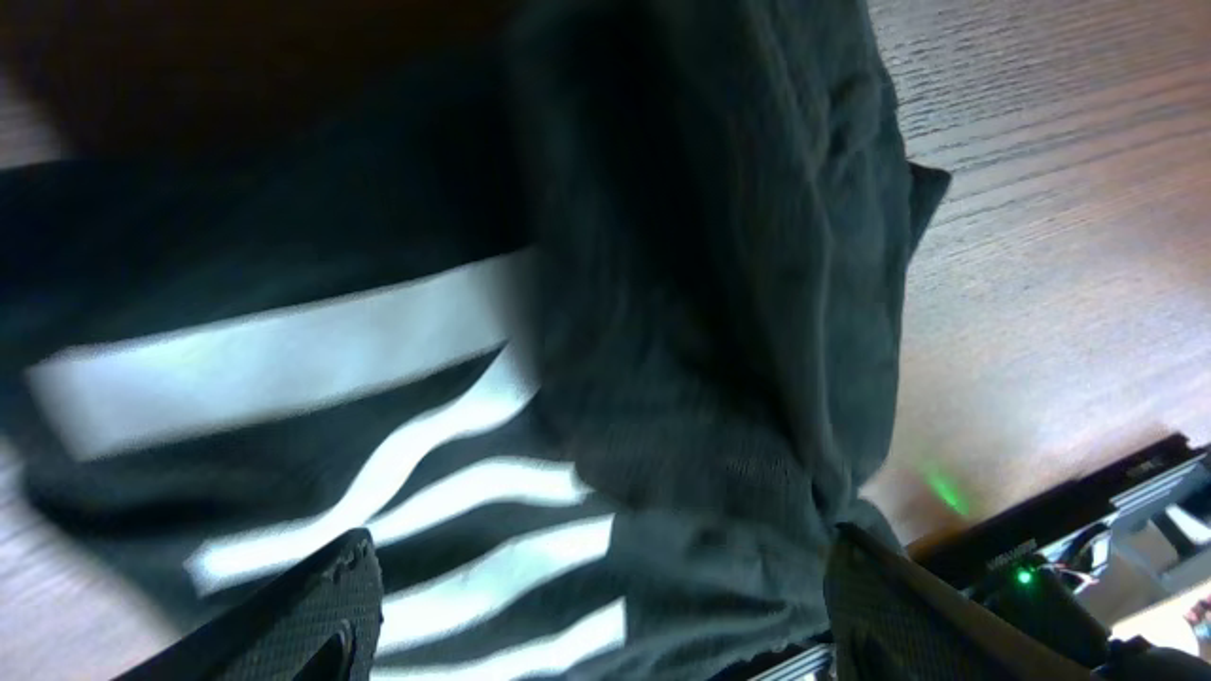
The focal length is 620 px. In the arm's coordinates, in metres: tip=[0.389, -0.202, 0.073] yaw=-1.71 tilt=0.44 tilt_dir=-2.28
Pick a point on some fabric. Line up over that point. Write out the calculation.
Fabric: pixel (494, 330)
Spot straight below the gripper: (521, 368)
Error right in the image ≈ -0.003 m
Error up in the image ≈ 0.009 m
Image right, in the arm's axes = (cos(yaw), sin(yaw)) = (cos(-1.71), sin(-1.71)) = (-0.139, -0.990)
Image up, in the arm's axes = (-sin(yaw), cos(yaw)) = (0.990, -0.139)
Move = error right × image right + error up × image up = -0.003 × (-0.139, -0.990) + 0.009 × (0.990, -0.139) = (0.009, 0.002) m
Goal = tip + move = (0.389, -0.202) + (0.009, 0.002) = (0.398, -0.200) m
Distance to move = √(0.009² + 0.002²) = 0.009 m
Lined up before the move (within 0.02 m)? 0.009 < 0.02, so yes
